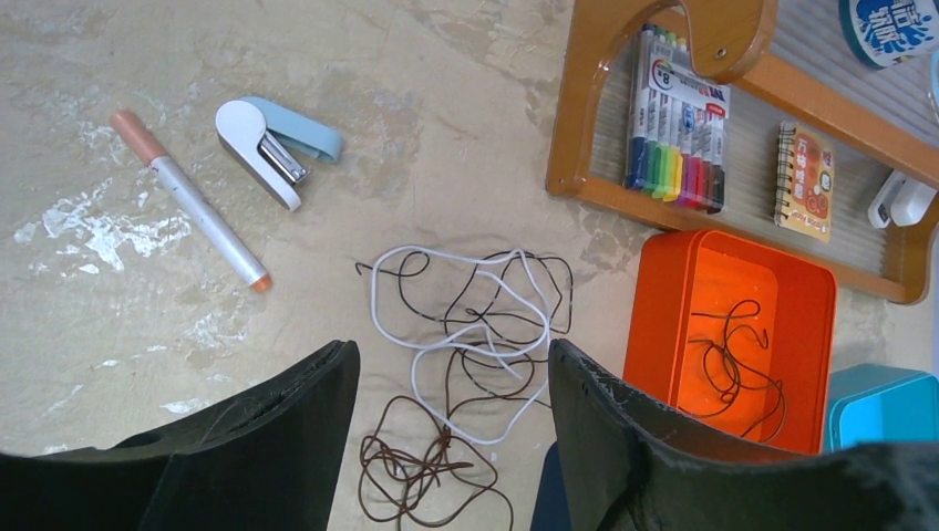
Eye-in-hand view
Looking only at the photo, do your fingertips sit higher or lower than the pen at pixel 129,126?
Lower.
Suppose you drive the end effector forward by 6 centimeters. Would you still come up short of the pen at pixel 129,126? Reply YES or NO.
YES.
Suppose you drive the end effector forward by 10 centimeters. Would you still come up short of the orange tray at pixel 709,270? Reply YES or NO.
YES.
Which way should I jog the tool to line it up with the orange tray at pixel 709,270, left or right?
Right.
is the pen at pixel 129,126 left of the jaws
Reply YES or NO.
YES.
